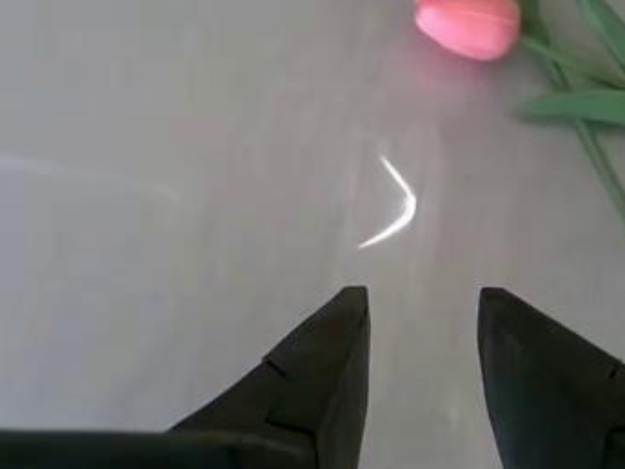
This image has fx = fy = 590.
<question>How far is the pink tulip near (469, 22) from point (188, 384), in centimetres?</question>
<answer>18.7</answer>
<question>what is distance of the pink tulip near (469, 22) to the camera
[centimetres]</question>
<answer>24.5</answer>
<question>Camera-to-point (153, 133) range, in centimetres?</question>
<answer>25.8</answer>
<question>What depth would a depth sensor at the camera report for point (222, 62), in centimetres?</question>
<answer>26.7</answer>
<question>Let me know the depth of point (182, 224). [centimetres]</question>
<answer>24.7</answer>
